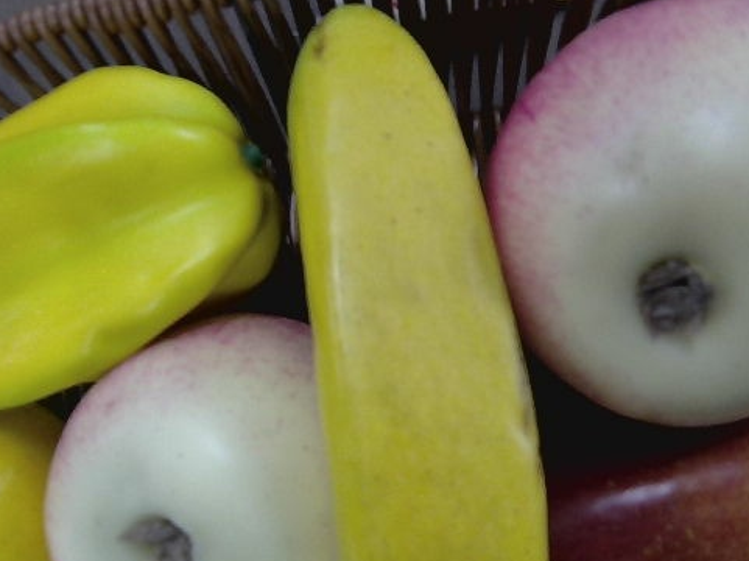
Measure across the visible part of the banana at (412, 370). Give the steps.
Real size ≈ 3.5 cm
Edge pixels: (318, 379), (522, 361)
Size in the image = √((522 - 318)² + (379 - 361)²) = 205 px
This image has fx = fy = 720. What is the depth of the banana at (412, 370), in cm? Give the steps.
Distance = focal length · real size / size in the image = 720 · 3.5 / 205 = 12.3 cm
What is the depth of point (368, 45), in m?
0.134
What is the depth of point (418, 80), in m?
0.131
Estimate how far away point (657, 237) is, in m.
0.118
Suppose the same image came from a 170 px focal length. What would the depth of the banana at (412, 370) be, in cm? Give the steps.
Distance = focal length · real size / size in the image = 170 · 3.5 / 205 = 2.9 cm
